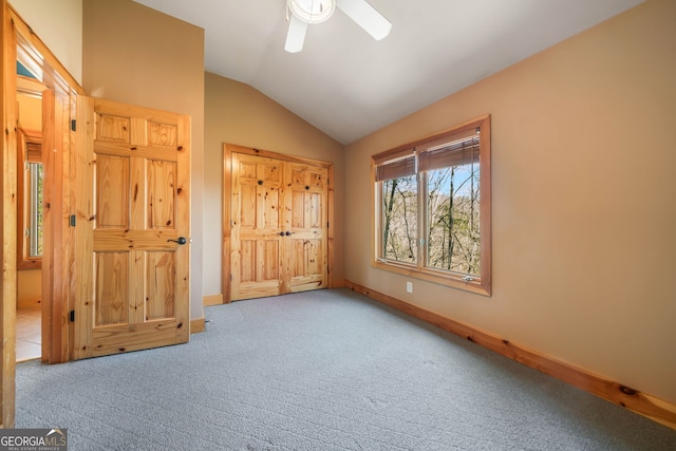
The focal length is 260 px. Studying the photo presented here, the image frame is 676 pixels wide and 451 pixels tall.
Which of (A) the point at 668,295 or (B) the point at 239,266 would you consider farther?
(B) the point at 239,266

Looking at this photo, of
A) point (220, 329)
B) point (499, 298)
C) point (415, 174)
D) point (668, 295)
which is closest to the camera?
point (668, 295)

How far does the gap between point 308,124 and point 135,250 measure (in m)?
3.00

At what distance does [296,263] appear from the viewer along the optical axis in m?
4.09

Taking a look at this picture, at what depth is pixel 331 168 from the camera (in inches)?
172

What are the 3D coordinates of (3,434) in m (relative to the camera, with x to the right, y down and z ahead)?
(-1.56, 0.98, 1.21)

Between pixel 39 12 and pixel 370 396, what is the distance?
3.08 m

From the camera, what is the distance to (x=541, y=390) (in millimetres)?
1693

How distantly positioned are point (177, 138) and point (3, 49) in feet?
3.69

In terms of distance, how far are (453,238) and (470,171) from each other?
70 centimetres

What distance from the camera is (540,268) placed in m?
1.96

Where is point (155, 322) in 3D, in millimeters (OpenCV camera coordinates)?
(-1576, 841, 2232)

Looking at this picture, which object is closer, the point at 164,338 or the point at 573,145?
the point at 573,145

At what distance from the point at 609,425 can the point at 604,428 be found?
6 cm

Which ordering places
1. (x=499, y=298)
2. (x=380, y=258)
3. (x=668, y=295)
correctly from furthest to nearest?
(x=380, y=258)
(x=499, y=298)
(x=668, y=295)

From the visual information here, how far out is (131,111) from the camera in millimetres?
2174

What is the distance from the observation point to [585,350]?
1.71 metres

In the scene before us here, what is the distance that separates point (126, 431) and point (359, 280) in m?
3.12

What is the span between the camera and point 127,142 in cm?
216

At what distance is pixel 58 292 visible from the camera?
6.43 feet

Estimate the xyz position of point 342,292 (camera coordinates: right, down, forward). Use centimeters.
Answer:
(8, 107, 414)

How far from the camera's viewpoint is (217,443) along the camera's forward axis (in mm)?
1257

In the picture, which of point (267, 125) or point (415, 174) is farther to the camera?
point (267, 125)
